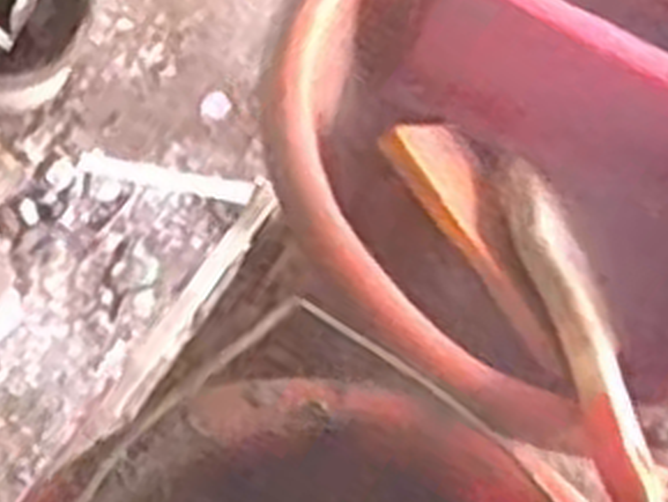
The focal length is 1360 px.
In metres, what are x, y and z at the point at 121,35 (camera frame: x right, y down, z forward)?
(-0.289, -0.292, 1.819)

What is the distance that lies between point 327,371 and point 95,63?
54.16 inches

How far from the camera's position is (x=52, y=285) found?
1.682 m

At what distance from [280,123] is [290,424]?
11.4cm

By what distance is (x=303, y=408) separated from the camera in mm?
485

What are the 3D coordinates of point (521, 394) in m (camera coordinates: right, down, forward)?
(0.065, 0.050, 0.488)

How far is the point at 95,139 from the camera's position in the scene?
5.879ft

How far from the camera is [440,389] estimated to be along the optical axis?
48.7 centimetres

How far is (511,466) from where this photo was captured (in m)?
0.483

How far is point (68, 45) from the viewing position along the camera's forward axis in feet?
5.653

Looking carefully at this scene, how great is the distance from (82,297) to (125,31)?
1.244 ft

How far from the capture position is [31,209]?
1712 millimetres

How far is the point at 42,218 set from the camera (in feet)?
5.587

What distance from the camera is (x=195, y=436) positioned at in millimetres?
477

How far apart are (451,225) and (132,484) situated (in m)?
0.158

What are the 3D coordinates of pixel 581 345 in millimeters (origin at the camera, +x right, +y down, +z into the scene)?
(89, 34, 503)
